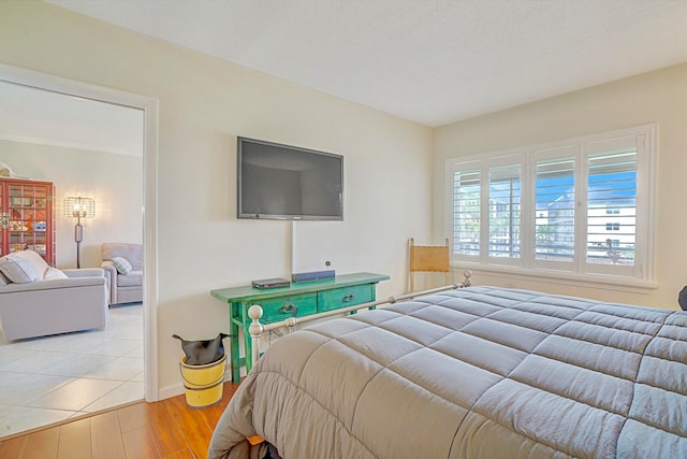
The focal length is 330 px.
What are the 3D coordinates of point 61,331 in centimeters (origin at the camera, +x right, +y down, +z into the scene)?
(-303, 110, 355)

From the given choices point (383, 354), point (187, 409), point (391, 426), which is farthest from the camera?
point (187, 409)

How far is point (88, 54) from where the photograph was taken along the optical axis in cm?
204

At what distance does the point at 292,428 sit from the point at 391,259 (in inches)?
110

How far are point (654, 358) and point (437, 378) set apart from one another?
755mm

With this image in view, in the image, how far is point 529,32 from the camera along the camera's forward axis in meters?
2.12

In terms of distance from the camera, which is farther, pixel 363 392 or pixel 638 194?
pixel 638 194

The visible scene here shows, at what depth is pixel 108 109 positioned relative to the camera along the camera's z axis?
3604 millimetres

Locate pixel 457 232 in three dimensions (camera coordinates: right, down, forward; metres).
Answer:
(1.37, 0.04, 3.95)

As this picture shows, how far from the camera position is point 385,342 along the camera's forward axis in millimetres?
1183

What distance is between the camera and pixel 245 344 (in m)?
2.38

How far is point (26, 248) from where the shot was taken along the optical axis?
16.3 ft

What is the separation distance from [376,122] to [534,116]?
1.57 metres

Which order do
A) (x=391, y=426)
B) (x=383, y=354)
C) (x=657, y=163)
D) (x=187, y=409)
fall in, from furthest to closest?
(x=657, y=163)
(x=187, y=409)
(x=383, y=354)
(x=391, y=426)

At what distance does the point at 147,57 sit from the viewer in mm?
2227

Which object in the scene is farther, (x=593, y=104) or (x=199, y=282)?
(x=593, y=104)

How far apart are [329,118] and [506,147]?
1.90 meters

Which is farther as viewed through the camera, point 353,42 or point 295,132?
point 295,132

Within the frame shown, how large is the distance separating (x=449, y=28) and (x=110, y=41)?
215 cm

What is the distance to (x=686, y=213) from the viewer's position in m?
2.49

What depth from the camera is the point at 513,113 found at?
345 cm

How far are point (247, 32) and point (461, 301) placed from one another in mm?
2135

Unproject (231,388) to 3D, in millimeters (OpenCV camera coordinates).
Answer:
(-838, 1188, 2471)
